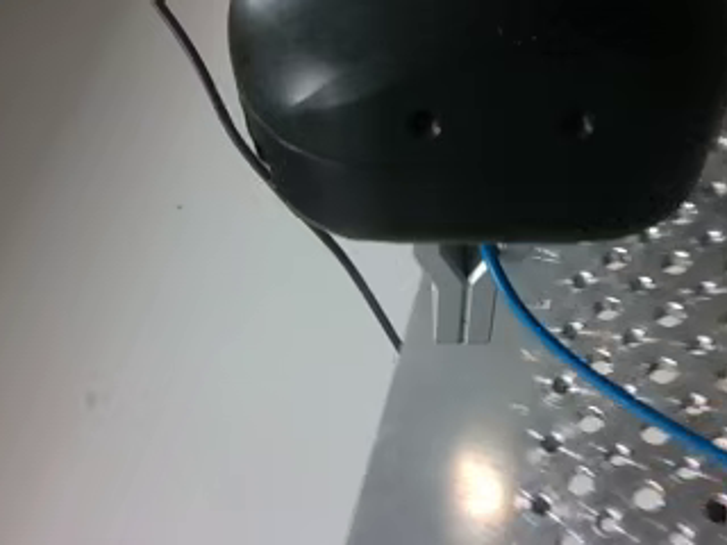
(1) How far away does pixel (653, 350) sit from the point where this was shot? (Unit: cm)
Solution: 22.1 cm
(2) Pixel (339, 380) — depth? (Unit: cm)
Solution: 101.1 cm
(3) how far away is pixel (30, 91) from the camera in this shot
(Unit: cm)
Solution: 175.5 cm
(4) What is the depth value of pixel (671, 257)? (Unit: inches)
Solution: 9.2 in
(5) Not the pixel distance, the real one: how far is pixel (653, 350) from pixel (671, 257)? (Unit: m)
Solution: 0.035 m
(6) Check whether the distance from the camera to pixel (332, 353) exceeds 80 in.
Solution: No
